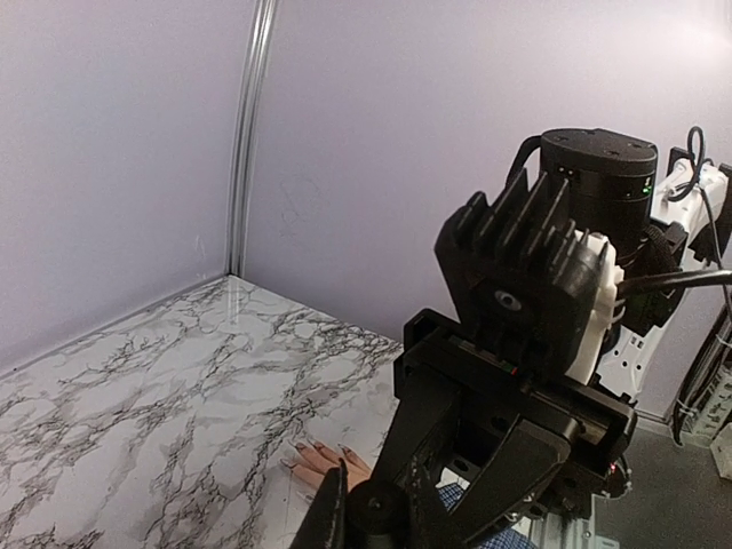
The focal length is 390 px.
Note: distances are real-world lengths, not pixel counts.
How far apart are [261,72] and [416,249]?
499mm

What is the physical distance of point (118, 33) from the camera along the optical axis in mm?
424

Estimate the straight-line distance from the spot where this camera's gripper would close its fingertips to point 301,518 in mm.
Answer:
327

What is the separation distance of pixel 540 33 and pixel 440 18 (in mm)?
173

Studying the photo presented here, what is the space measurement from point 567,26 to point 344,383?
2.217ft

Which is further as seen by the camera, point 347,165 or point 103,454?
point 347,165

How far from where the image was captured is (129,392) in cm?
44.5

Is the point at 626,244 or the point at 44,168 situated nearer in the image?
the point at 626,244

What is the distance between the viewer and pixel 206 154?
2.307 feet

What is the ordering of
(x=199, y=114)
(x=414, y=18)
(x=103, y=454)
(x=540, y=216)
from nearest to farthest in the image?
(x=540, y=216) < (x=103, y=454) < (x=414, y=18) < (x=199, y=114)

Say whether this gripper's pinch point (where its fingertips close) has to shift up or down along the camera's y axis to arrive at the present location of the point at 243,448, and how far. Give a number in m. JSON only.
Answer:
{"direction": "down", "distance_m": 0.146}

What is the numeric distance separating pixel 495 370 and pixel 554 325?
5.8cm

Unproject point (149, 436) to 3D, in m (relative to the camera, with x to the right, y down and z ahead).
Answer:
(-0.273, 0.188, 0.392)

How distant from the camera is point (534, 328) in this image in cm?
8.7

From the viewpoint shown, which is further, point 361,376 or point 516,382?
point 361,376

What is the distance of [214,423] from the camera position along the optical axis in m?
0.441

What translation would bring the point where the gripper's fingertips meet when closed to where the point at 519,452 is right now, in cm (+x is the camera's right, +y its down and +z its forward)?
(4.6, 0.1, 1.6)

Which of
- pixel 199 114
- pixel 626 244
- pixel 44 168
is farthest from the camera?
pixel 199 114

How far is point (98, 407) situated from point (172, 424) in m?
0.111

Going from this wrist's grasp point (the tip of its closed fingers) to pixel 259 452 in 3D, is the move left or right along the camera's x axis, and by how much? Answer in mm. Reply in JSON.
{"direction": "left", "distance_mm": 137}

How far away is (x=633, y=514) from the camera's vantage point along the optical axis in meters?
0.380

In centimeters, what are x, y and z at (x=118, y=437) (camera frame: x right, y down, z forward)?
(-31.0, 18.9, 37.4)

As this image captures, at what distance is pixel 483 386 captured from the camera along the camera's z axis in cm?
12.8

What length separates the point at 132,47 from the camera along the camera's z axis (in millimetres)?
458

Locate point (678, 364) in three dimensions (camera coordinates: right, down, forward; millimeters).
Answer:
(564, 151, 549)

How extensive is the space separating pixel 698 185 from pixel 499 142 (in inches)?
14.27

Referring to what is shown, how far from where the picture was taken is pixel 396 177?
678 millimetres
